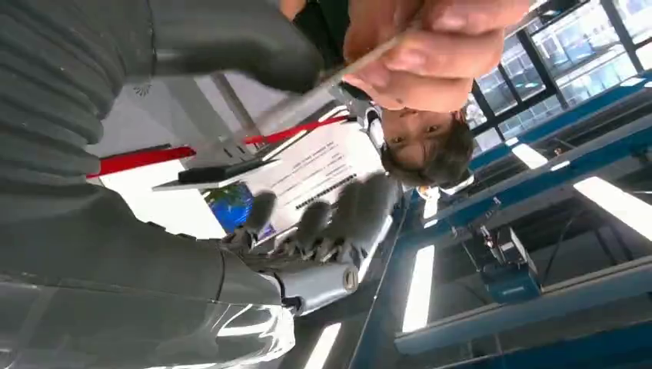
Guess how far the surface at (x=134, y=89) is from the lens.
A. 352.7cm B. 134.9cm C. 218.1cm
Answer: B
